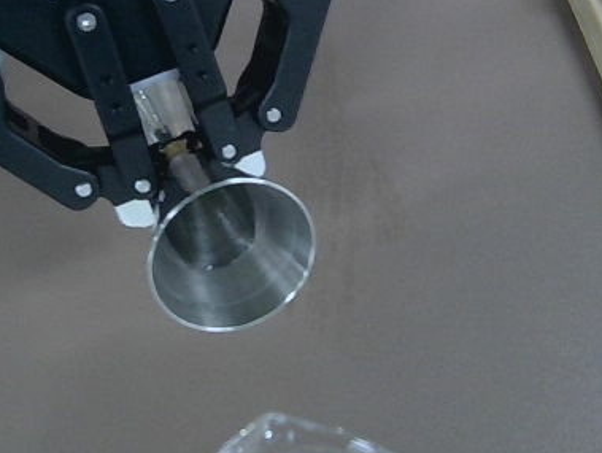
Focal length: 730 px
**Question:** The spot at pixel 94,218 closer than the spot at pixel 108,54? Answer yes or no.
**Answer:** No.

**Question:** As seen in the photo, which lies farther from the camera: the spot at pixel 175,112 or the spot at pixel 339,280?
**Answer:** The spot at pixel 339,280 is the farther one.

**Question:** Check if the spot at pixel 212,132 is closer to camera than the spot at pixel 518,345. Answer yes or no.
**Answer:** Yes.

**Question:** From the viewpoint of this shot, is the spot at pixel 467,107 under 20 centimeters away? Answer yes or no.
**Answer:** No.

